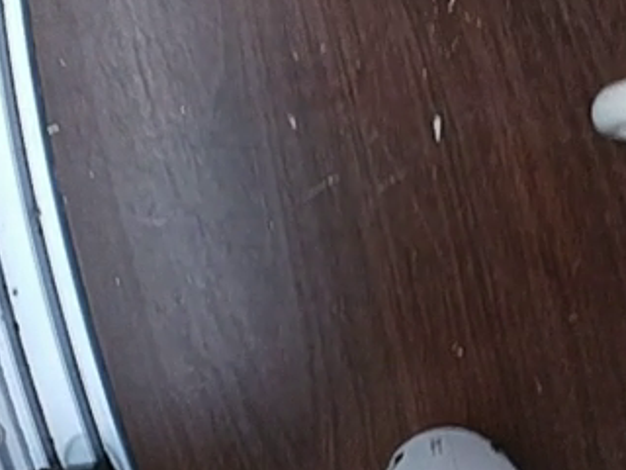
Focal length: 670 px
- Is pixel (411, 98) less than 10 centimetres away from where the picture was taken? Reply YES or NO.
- NO
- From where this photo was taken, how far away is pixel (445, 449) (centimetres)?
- About 25.2 centimetres
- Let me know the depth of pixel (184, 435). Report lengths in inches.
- About 12.2 inches
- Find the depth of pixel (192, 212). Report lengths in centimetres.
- About 30.4 centimetres
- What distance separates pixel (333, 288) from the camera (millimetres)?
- About 298 millimetres
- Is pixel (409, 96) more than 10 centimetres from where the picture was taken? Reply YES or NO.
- YES
